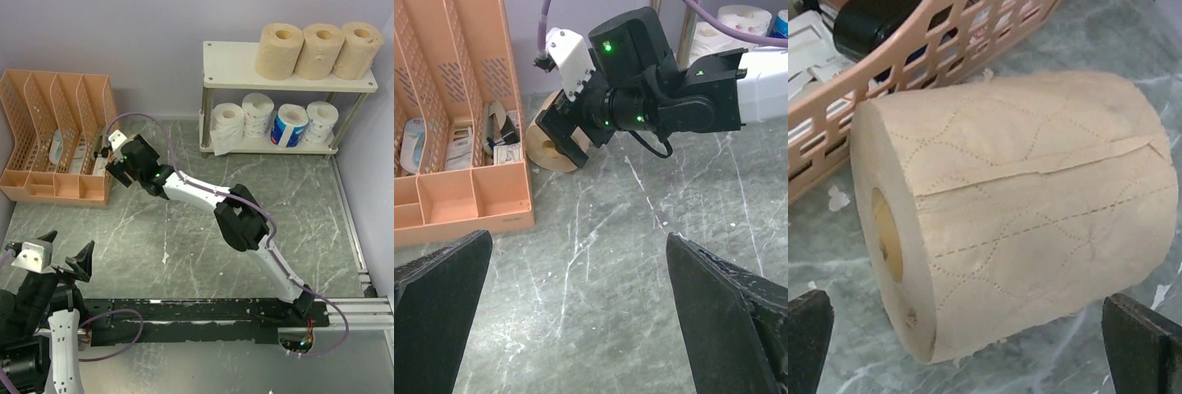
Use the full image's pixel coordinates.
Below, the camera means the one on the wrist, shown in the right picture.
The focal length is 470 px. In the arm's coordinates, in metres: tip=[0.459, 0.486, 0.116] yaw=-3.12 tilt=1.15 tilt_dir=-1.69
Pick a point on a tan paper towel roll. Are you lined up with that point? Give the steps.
Tan paper towel roll: pixel (1011, 206)
Spot straight below the gripper: (971, 298)
Error right in the image ≈ 0.011 m
Error up in the image ≈ 0.030 m
Image right, in the arm's axes = (cos(yaw), sin(yaw)) = (cos(-3.12), sin(-3.12)) = (-1.000, -0.022)
Image up, in the arm's axes = (-sin(yaw), cos(yaw)) = (0.022, -1.000)
Move = error right * image right + error up * image up = 0.011 * (-1.000, -0.022) + 0.030 * (0.022, -1.000) = (-0.010, -0.030) m
New position = tip + move = (0.459, 0.486) + (-0.010, -0.030) = (0.449, 0.456) m
Distance to move = sqrt((-0.010)^2 + (-0.030)^2) = 0.032 m
Lined up (within 0.02 m)? 0.032 >= 0.02, so no
